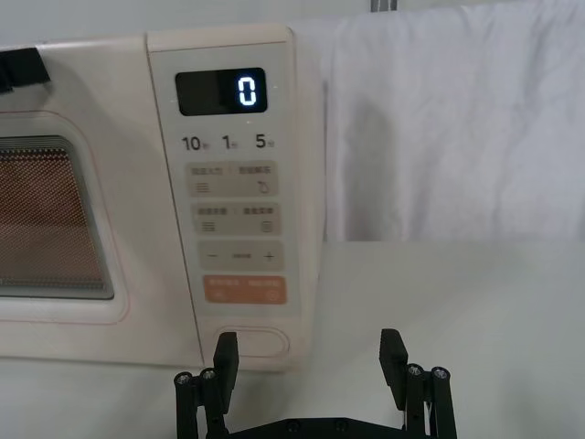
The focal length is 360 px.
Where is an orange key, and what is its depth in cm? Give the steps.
Pixel: (244, 290)
Edges: (204, 289), (286, 289)
Size in the image = 286 - 204 = 82 px
Actual size ≈ 5.9 cm
Distance = focal length × actual size / size in the image = 360 × 5.9 / 82 = 25.9 cm
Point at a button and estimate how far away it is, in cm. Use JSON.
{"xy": [253, 342], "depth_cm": 27.0}
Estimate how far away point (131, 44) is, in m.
0.200
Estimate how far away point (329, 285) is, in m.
0.415
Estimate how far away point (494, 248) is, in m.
0.481
